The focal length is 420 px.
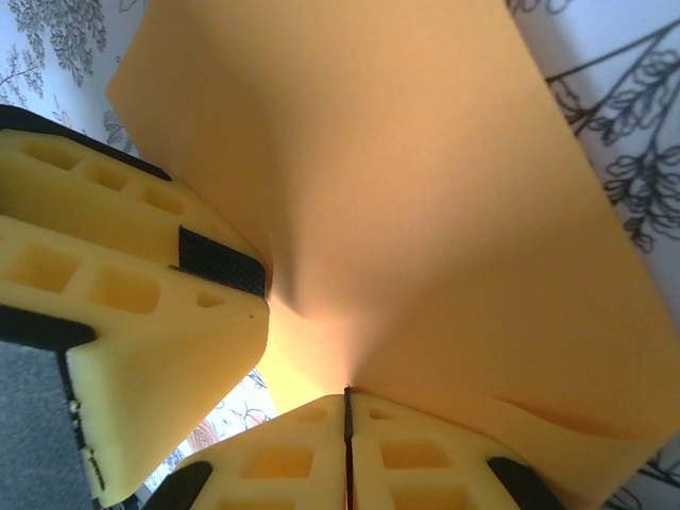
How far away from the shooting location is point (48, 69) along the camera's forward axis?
0.15 metres

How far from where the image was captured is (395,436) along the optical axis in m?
0.07

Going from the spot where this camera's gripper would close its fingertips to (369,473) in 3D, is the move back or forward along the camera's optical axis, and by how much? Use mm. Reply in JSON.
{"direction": "back", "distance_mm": 34}

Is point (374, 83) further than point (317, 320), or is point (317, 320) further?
point (317, 320)

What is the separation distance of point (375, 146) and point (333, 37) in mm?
19

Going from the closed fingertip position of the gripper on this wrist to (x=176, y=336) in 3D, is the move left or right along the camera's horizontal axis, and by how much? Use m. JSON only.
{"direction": "left", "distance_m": 0.027}

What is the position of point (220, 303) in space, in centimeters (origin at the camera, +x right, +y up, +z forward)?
(-2.3, -0.9, 7.8)

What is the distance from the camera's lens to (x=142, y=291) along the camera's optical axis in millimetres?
72

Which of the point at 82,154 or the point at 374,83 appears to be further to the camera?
the point at 82,154

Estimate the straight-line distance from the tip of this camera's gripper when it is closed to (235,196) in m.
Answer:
0.06

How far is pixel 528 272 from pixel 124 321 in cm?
5.9

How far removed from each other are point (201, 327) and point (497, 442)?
5.2 centimetres

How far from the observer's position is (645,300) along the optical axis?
49 mm

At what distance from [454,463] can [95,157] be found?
0.317ft

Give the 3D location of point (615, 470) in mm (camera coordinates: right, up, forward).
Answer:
(38, -30, 57)

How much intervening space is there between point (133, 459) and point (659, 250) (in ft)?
0.26

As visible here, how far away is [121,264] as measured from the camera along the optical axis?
0.07 metres

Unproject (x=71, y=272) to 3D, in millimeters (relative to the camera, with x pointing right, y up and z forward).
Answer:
(-44, -3, 66)

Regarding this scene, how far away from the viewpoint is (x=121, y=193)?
88mm

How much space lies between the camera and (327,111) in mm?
72

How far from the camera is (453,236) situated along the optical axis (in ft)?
0.21

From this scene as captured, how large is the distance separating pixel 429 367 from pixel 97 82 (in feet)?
0.43

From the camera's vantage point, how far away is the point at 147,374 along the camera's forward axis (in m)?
0.06

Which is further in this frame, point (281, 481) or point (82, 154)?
point (82, 154)

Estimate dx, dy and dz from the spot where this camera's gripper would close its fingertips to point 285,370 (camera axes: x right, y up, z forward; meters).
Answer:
(-0.016, 0.006, 0.015)
